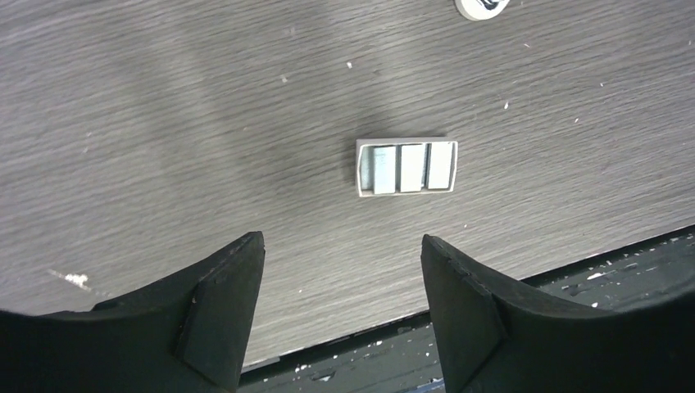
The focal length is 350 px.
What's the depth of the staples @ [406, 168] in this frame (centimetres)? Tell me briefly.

The staples @ [406, 168] sits 19.5 centimetres from the camera.

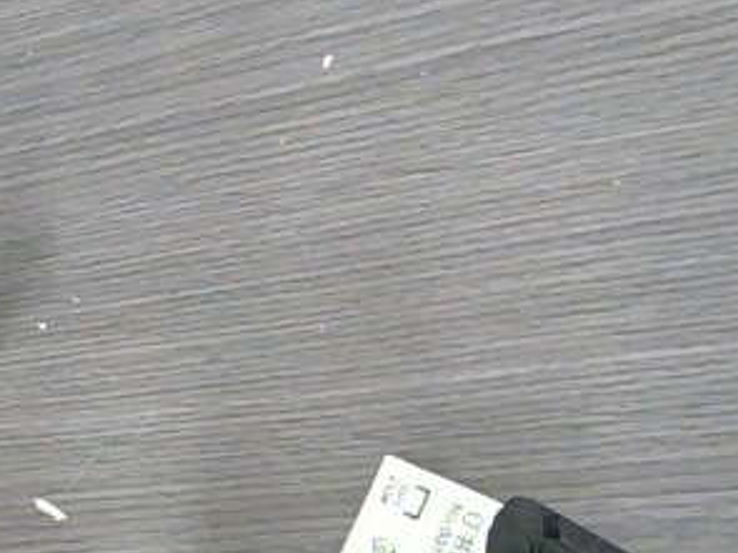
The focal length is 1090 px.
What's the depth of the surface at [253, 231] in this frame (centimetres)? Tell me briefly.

The surface at [253, 231] sits 28.1 centimetres from the camera.

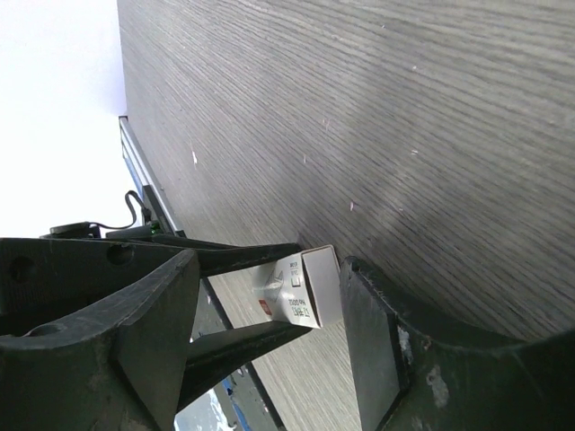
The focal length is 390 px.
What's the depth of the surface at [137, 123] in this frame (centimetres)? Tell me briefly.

The surface at [137, 123] sits 50.0 centimetres from the camera.

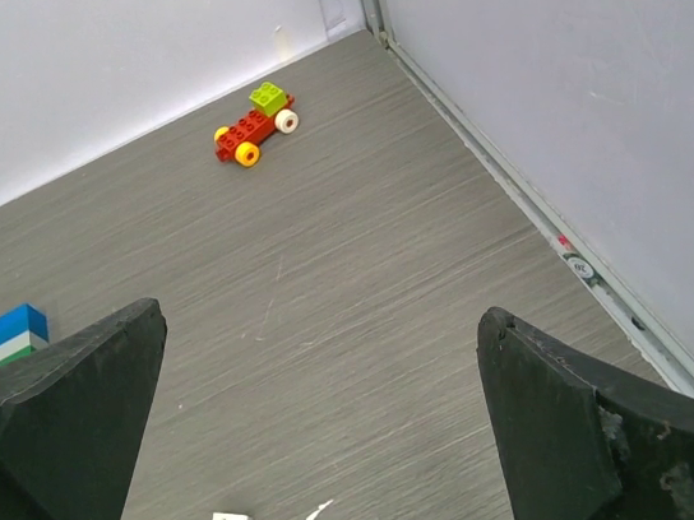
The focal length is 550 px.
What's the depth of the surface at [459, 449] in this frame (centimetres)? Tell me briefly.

The surface at [459, 449] sits 43.1 centimetres from the camera.

